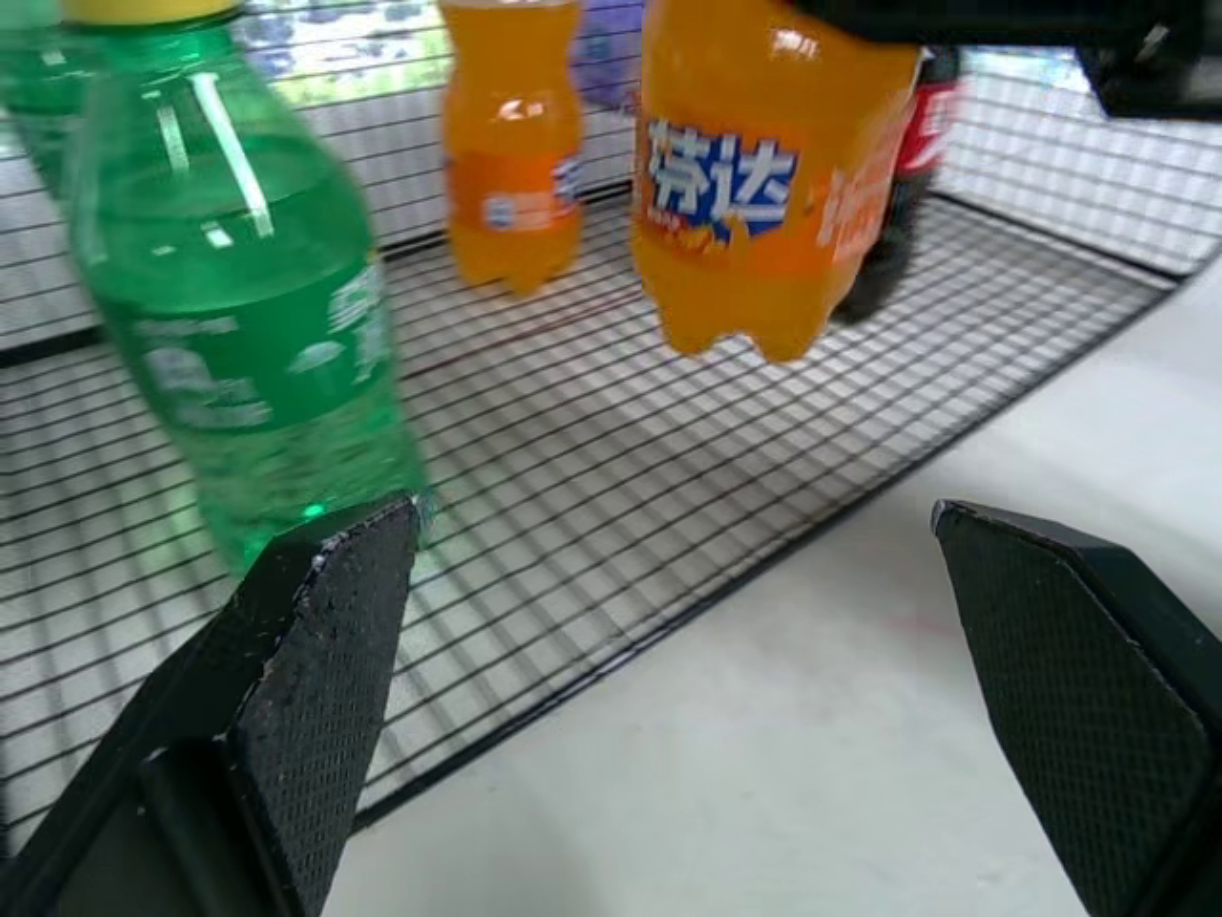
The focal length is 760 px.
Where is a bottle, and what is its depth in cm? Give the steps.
Pixel: (510, 115)
Opposite edges: (445, 148), (579, 146)
Apparent size = √((579 − 445)² + (148 − 146)²) = 134 px
Real size ≈ 5.6 cm
Distance = focal length × real size ÷ apparent size = 760 × 5.6 ÷ 134 = 31.8 cm
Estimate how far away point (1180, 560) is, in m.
0.23
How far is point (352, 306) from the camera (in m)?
0.17
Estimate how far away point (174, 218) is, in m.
0.15
